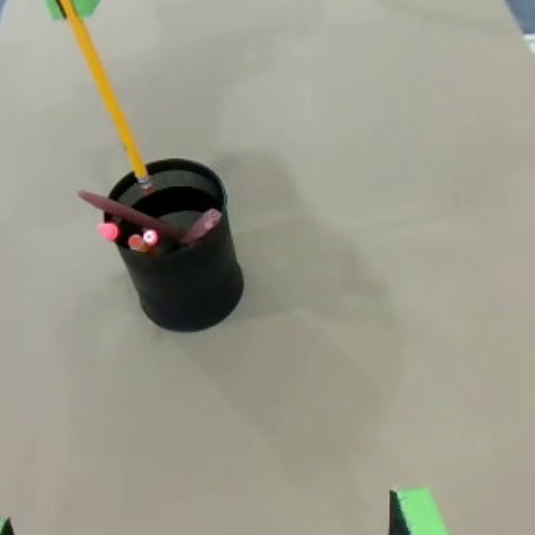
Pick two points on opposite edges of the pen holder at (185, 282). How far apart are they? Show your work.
Physical size ~ 12.5 cm
Edges: (148, 165), (214, 324)
Apparent size = sqrt((214 - 148)**2 + (324 - 165)**2) = 172 px
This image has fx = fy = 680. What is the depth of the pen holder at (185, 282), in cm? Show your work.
Distance = focal length * physical size / apparent size = 680 * 12.5 / 172 = 49.4 cm
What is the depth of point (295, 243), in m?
0.529
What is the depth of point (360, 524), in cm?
41.5
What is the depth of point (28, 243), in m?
0.579
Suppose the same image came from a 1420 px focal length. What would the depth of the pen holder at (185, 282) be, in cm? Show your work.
Distance = focal length * physical size / apparent size = 1420 * 12.5 / 172 = 103.2 cm
